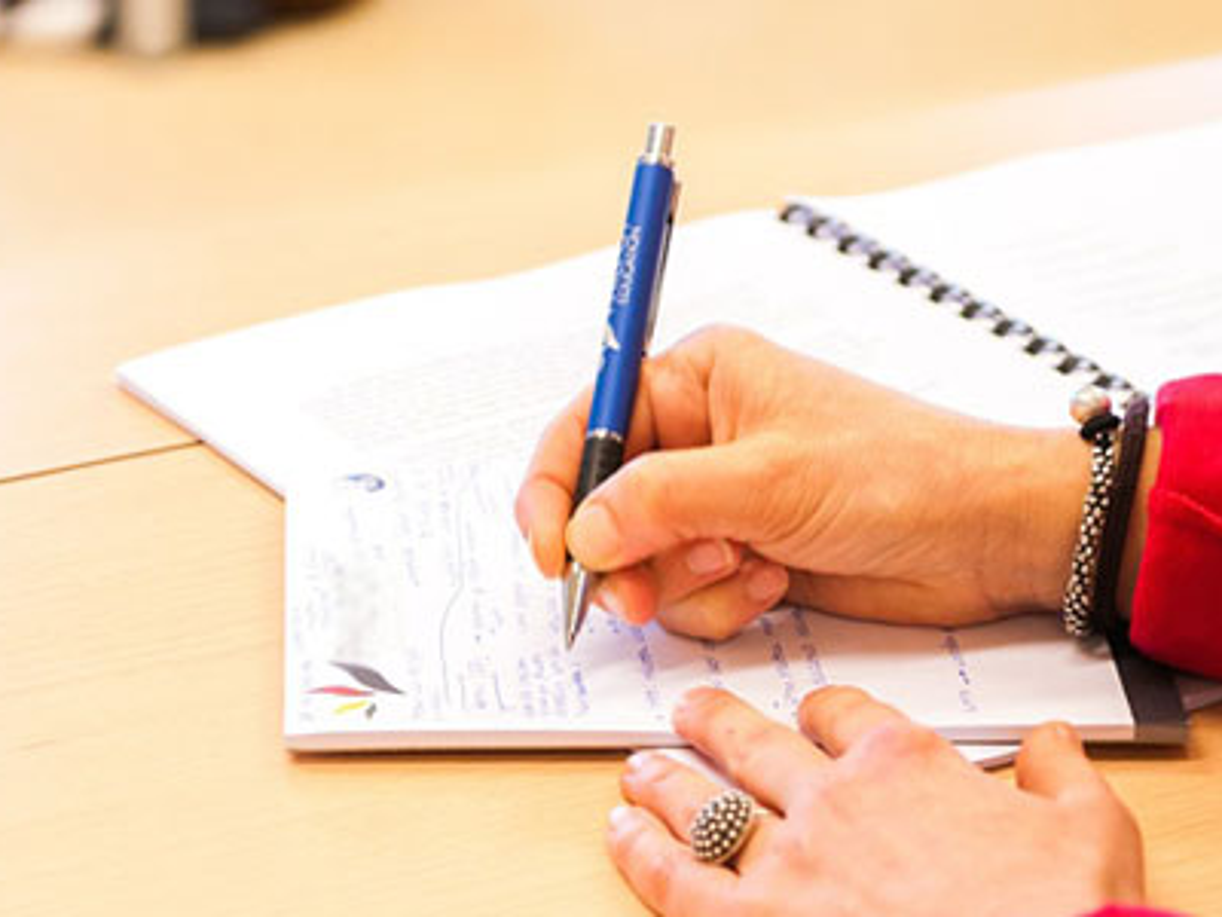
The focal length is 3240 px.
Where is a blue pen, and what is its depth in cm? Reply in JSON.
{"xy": [621, 343], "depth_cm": 83.6}
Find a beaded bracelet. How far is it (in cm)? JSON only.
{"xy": [1095, 505], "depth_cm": 82.1}
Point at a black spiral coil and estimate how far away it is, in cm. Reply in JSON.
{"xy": [951, 298], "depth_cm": 95.3}
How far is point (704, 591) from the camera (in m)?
0.812
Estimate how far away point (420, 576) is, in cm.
83.0
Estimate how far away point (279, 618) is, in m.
0.820
